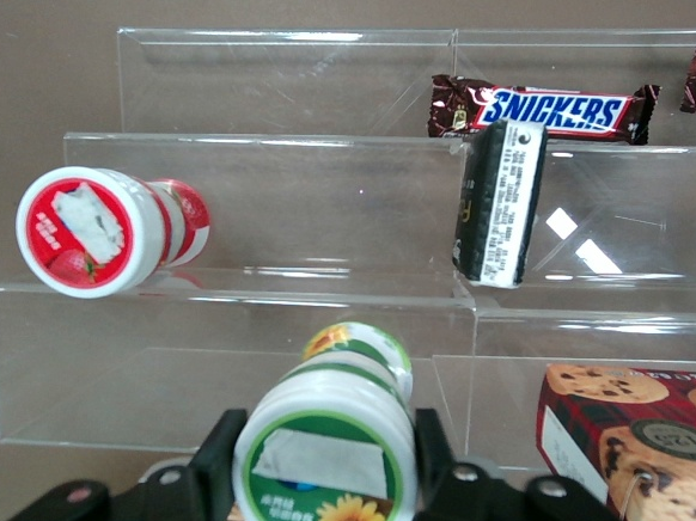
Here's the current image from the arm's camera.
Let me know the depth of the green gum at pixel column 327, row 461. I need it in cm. 12.4 cm
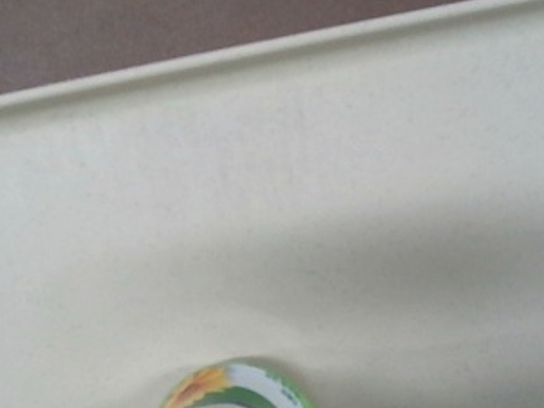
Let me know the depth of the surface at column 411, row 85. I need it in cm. 20.7 cm
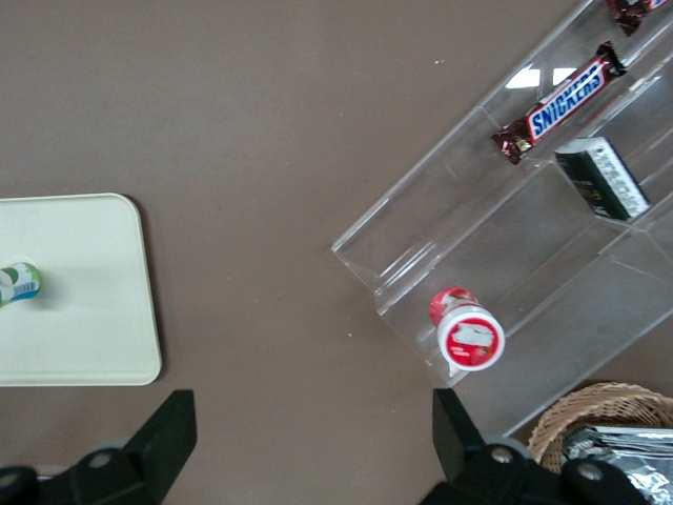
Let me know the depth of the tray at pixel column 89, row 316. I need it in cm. 55.5 cm
